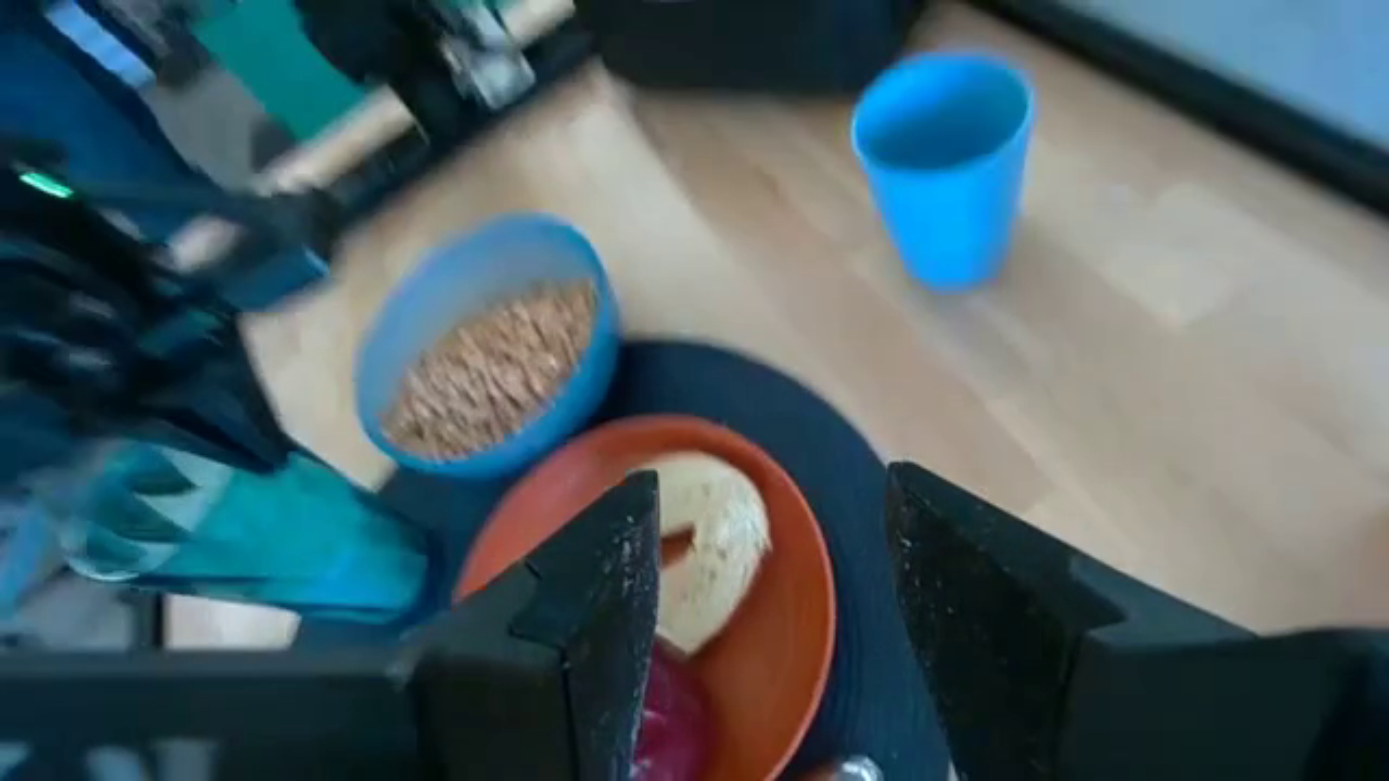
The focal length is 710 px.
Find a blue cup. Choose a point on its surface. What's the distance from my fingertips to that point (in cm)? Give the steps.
Where the fingertips would meet: pixel (761, 508), depth ≈ 10.9 cm
Blue cup: pixel (943, 116), depth ≈ 35.5 cm
Forward = object depth − fingertip depth = 35.5 − 10.9 = 24.6 cm
Right of the fingertips ≈ 11.6 cm
Down from the fingertips ≈ -15.7 cm
Straight-line distance = √(forward² + right² + down²) = √(24.6² + 11.6² + (-15.7)²) = 31.4 cm
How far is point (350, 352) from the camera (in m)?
0.566
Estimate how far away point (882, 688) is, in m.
0.306
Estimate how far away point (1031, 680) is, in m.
0.065
